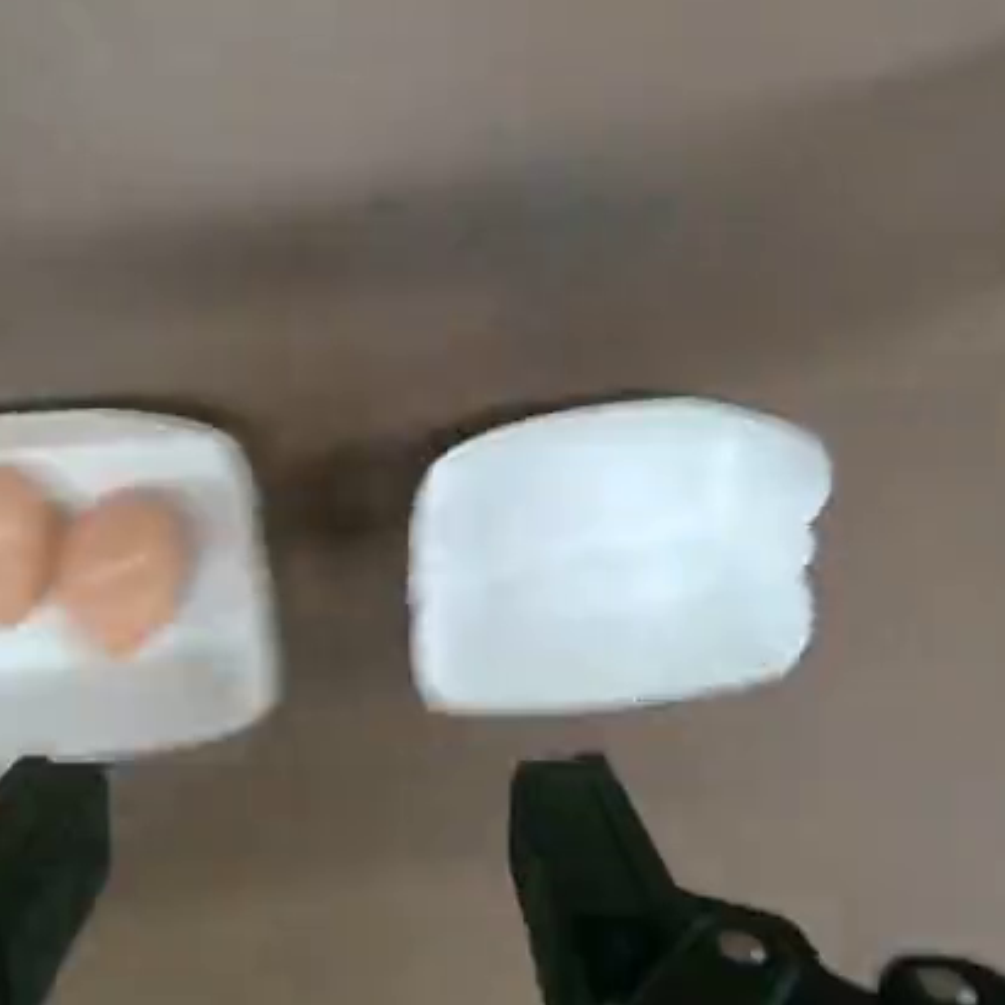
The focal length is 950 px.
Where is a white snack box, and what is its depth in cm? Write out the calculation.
Position in the image: (614, 551)
Edges: (409, 567), (815, 543)
Apparent span = √((815 − 409)² + (567 − 543)²) = 407 px
Real span ≈ 14.6 cm
Distance = focal length × real span ÷ apparent span = 950 × 14.6 ÷ 407 = 34.1 cm
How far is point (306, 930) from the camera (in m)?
0.41
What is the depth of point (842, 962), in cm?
45.2
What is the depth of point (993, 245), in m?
0.34
